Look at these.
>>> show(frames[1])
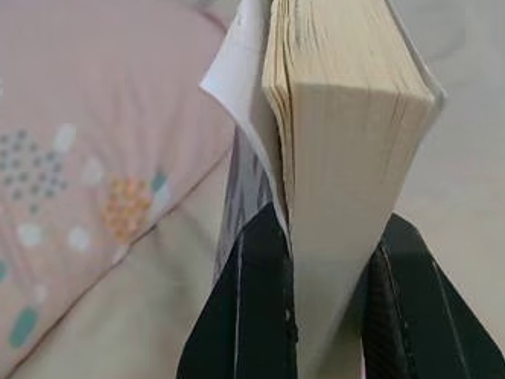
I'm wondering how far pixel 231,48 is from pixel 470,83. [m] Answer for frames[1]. 0.571
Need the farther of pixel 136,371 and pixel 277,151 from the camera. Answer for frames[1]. pixel 136,371
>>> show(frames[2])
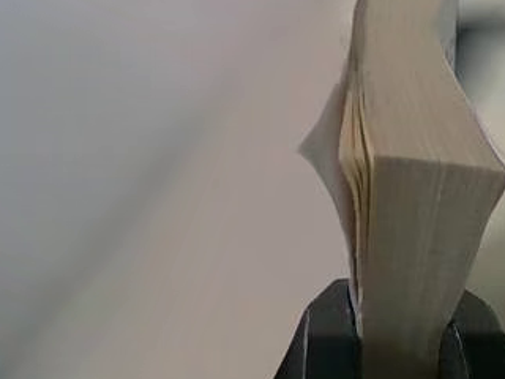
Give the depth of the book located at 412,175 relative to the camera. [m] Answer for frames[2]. 0.074
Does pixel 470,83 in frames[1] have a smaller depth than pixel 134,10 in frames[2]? yes
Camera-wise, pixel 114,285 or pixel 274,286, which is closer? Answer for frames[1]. pixel 274,286
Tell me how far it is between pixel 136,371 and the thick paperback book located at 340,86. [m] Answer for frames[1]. 0.432
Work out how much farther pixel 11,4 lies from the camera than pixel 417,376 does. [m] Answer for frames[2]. 0.881
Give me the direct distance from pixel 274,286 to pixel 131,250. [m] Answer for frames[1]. 0.468
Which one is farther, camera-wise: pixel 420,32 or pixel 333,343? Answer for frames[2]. pixel 420,32
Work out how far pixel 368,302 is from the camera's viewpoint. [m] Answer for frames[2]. 0.080
